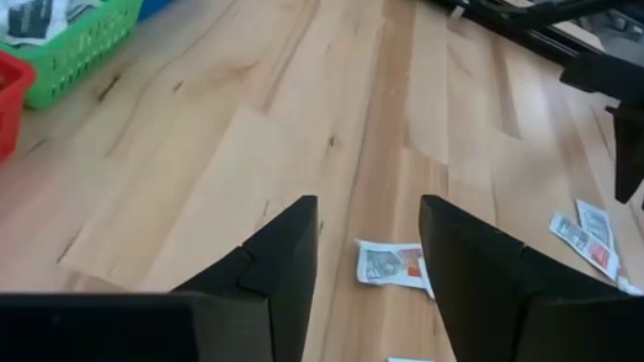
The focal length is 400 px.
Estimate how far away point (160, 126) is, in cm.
25.7
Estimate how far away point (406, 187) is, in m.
0.30
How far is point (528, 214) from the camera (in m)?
0.34
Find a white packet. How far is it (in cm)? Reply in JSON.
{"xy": [599, 255], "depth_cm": 33.9}
